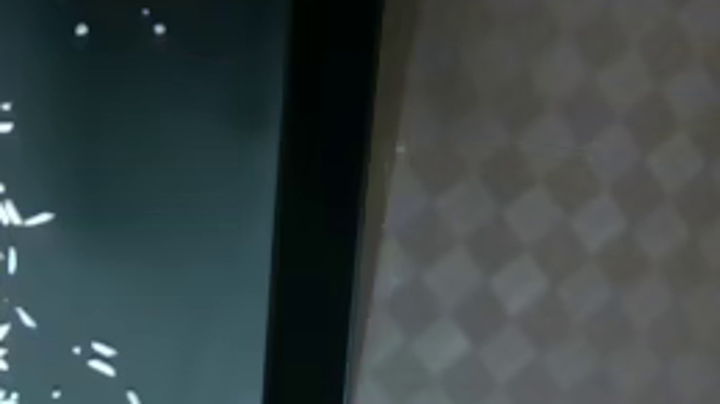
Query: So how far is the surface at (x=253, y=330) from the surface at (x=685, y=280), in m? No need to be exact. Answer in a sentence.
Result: The distance separating the surface at (x=253, y=330) and the surface at (x=685, y=280) is roughly 0.11 m.
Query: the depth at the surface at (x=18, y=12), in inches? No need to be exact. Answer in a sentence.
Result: The surface at (x=18, y=12) has a depth from the camera of 8 in.
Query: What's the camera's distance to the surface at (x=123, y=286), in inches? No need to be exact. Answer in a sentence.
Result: From the lens, the surface at (x=123, y=286) is about 8 in away.
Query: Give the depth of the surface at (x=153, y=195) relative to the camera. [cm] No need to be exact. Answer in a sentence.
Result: The estimated depth of the surface at (x=153, y=195) from the camera is 20 cm.
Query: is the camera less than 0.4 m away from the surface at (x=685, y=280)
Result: yes
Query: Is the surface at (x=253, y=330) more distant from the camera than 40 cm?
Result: no
